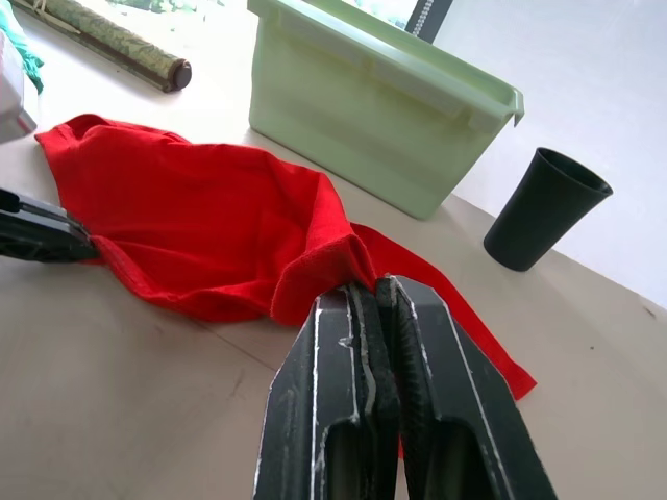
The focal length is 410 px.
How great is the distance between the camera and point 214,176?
11.45 inches

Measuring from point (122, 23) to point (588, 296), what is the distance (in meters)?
0.620

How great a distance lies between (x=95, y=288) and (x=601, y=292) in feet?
1.660

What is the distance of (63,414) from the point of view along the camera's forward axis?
0.565 feet

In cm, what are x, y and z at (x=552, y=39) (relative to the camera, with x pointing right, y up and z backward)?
(28.7, 27.5, -52.8)

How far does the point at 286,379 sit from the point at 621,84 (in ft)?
2.094

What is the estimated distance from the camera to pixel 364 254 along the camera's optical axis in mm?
91

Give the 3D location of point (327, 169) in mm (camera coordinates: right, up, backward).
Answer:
(-6, 85, -438)

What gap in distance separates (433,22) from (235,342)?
1.827ft

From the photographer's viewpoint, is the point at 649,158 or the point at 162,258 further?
the point at 649,158

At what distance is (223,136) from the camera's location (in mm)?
409

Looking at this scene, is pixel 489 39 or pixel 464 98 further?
pixel 489 39

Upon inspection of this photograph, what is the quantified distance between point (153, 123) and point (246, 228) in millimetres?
179

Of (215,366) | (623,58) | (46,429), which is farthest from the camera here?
(623,58)

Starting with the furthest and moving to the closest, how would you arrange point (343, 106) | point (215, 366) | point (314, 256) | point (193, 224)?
1. point (343, 106)
2. point (193, 224)
3. point (215, 366)
4. point (314, 256)

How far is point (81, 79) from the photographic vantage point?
39.3 centimetres

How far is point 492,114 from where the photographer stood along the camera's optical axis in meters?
0.328

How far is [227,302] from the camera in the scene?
0.782 feet

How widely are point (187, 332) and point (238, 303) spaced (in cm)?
3.3

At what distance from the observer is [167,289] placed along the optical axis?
0.795ft

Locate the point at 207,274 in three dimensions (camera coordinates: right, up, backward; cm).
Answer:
(-7.7, -1.6, -25.0)

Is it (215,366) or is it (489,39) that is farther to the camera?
(489,39)

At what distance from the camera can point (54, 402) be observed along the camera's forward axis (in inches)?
6.88
